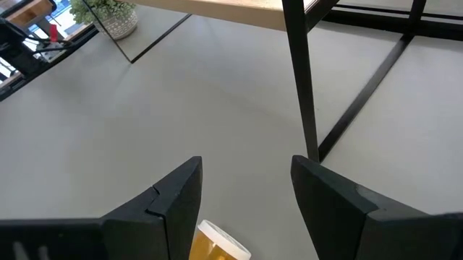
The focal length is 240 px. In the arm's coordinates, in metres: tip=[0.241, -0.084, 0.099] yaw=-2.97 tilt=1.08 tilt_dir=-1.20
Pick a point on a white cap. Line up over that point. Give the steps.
White cap: at (211, 230)
Spot straight below the gripper: (291, 235)
Offset right in the image ≈ -0.053 m
Offset up in the image ≈ -0.002 m
Image right, in the arm's axes = (cos(yaw), sin(yaw)) = (cos(-2.97), sin(-2.97)) = (-0.985, -0.171)
Image up, in the arm's axes = (-sin(yaw), cos(yaw)) = (0.171, -0.985)
Move = offset right × image right + offset up × image up = -0.053 × (-0.985, -0.171) + (-0.002) × (0.171, -0.985) = (0.052, 0.011) m
New position = tip + move = (0.241, -0.084) + (0.052, 0.011) = (0.293, -0.073) m
Distance to move = √(0.052² + 0.011²) = 0.053 m
Lined up before the move (within 0.02 m)? 0.053 ≥ 0.02, so no
